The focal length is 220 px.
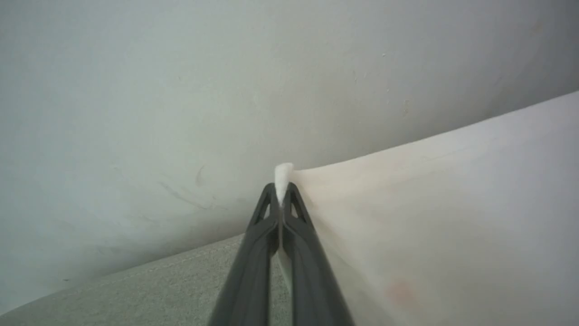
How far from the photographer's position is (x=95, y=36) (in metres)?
0.133

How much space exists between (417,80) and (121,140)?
261 millimetres

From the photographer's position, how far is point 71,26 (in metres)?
0.126

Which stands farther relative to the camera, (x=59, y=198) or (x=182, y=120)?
(x=59, y=198)

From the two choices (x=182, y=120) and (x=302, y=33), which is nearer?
(x=302, y=33)

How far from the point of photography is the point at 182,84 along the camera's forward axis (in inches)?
6.45

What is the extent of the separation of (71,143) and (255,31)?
183mm

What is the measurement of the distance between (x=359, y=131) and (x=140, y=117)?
19.6 centimetres

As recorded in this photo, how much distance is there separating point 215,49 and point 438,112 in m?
0.212

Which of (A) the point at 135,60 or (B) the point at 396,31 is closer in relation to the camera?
(A) the point at 135,60

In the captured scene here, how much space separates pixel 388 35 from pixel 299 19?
7.5 cm

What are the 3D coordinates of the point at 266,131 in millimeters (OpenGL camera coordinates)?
(-19, 24, -206)

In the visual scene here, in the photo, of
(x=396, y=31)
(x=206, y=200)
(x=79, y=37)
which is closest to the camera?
(x=79, y=37)

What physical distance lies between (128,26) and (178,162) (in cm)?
12.3

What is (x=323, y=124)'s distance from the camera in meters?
0.210

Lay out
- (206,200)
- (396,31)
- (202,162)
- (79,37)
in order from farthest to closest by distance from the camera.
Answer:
(206,200) > (202,162) > (396,31) > (79,37)

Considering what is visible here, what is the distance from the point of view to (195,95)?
0.561 ft

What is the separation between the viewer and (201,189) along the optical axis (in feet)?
0.837

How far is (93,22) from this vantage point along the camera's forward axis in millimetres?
128

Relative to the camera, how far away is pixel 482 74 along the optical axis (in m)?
0.207

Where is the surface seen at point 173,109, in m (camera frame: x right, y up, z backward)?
(-0.090, 0.038, -0.177)

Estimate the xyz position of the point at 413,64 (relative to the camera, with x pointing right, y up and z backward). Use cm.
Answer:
(10.6, 7.9, -18.5)

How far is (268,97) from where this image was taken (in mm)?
181
